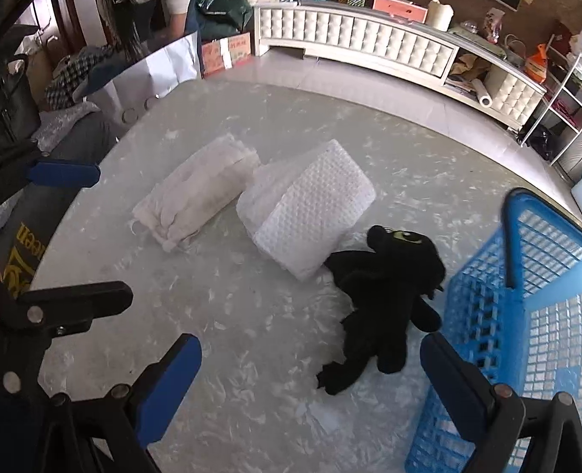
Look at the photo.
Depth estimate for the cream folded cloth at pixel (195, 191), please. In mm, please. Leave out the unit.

273

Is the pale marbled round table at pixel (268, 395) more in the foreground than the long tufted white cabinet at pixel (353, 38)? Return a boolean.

True

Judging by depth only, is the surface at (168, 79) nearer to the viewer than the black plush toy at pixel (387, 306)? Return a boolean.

False

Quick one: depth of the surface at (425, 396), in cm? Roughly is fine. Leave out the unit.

19

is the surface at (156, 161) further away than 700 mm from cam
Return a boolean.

False

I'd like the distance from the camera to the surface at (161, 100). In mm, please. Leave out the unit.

416

